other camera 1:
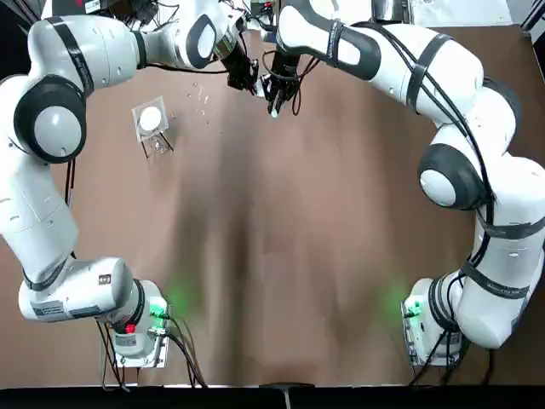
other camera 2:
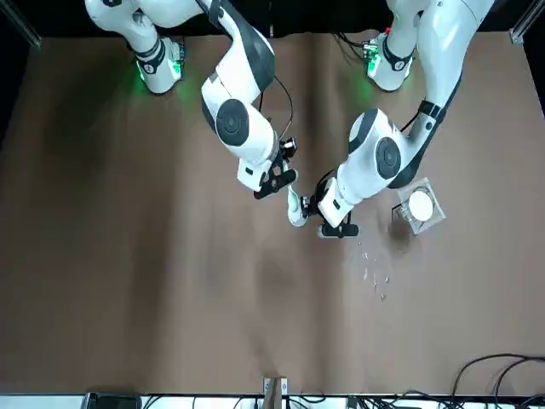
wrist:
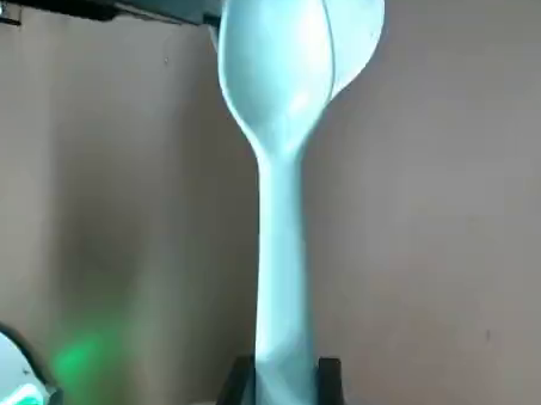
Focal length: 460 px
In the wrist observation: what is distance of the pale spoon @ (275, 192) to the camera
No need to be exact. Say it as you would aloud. One hundred forty-one millimetres.
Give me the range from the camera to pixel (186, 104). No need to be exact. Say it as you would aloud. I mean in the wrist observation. Four hundred forty-four millimetres.
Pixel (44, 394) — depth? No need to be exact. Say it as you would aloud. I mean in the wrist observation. Six hundred eighty-two millimetres.
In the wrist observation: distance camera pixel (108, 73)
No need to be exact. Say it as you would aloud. Four hundred seventy-seven millimetres.
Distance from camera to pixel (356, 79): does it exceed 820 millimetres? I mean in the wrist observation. No.
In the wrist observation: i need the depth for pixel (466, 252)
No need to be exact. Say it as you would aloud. Three hundred sixty-one millimetres.
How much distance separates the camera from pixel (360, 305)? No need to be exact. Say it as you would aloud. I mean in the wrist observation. Four hundred twenty millimetres.
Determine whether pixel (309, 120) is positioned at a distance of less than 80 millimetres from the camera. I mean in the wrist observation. No.
